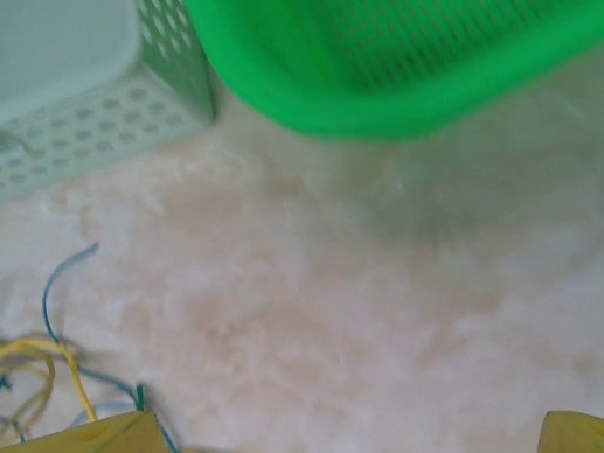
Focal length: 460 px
Tell me the end-effector-frame translation to the white perforated plastic basket @ <110, 98>. Use centimetres.
Answer:
Left by 10.9 cm / up by 4.8 cm / forward by 15.2 cm
Along the tool's pointing axis, how far past the tip is the green basket @ <341, 56> (centimetres)?
Answer:
19.5 cm
The green basket @ <341, 56> sideways from the fingers: how far (centimetres)?
Answer:
Left by 0.3 cm
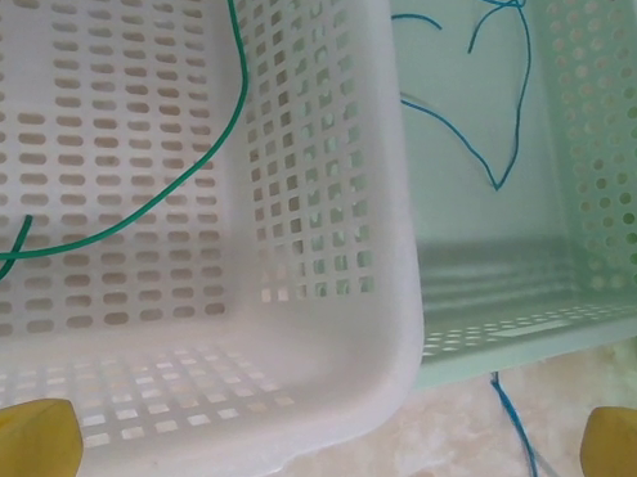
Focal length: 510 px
Along the tool's pointing axis, how far past the tip is the white basket @ <240, 333> (centimetres)?
Answer:
14.3 cm
The white basket @ <240, 333> sideways from the fingers: how far (centimetres)?
Answer:
Left by 4.6 cm
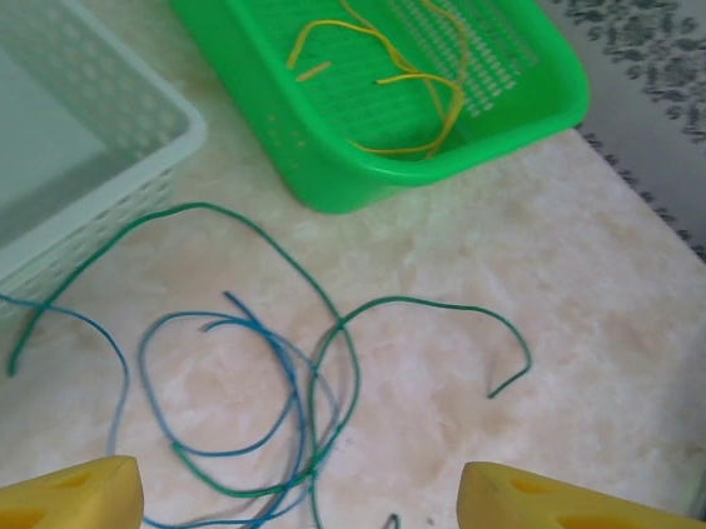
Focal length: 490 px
Along the tool's pointing axis, how far past the tip is the white basket @ <53, 46> (centimetres)?
Answer:
25.4 cm
The white basket @ <53, 46> sideways from the fingers: how far (centimetres)?
Answer:
Left by 14.6 cm
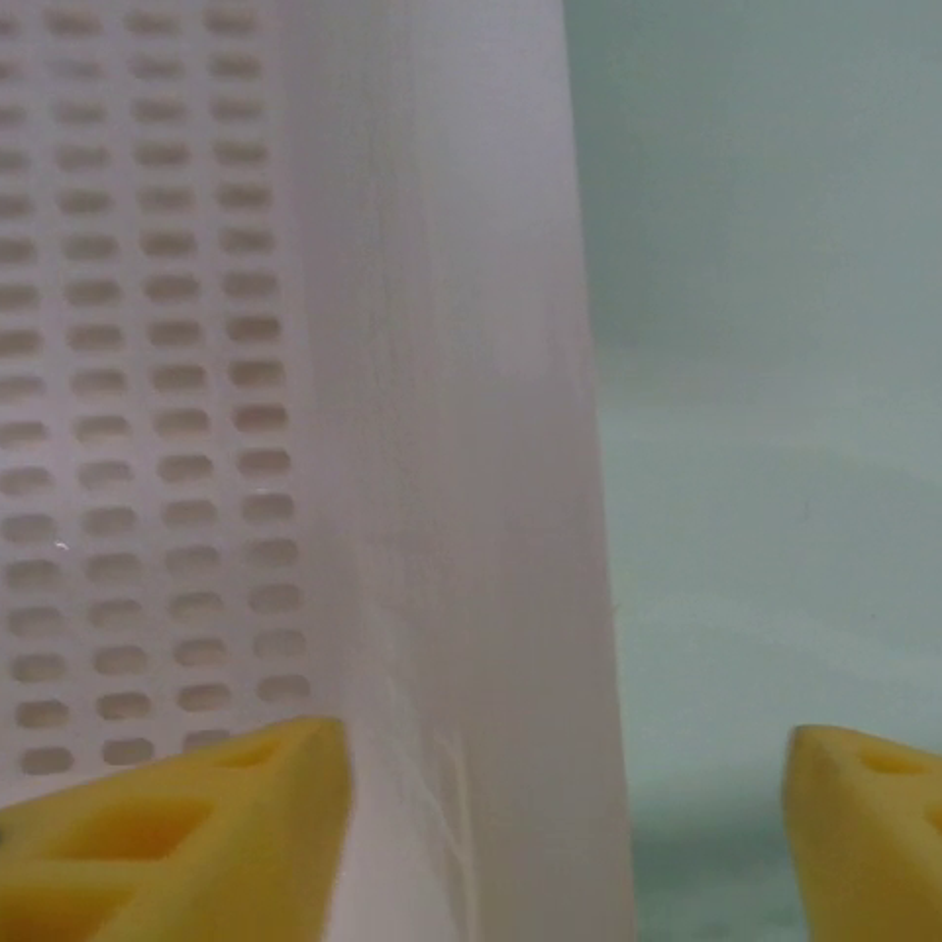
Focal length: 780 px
Along the tool's pointing axis, how far past the tip is the white perforated plastic basket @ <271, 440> (centimetres)?
Answer:
7.7 cm
The white perforated plastic basket sideways from the fingers: how far (centimetres)?
Answer:
Left by 6.2 cm
